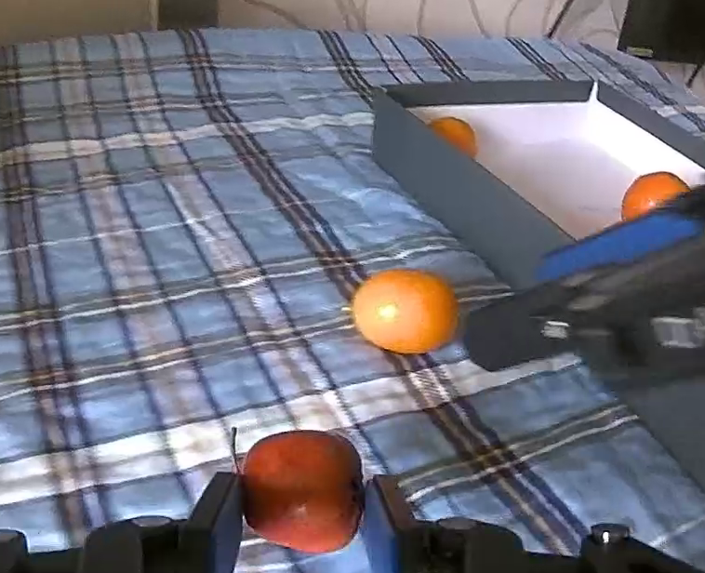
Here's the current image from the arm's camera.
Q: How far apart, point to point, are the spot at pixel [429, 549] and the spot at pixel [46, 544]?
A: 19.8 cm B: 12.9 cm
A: B
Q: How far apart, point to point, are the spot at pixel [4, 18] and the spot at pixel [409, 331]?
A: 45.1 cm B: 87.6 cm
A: A
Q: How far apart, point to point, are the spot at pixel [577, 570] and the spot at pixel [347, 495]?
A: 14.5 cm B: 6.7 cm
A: B
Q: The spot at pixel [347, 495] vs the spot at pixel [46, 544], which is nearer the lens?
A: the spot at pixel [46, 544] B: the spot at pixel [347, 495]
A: B
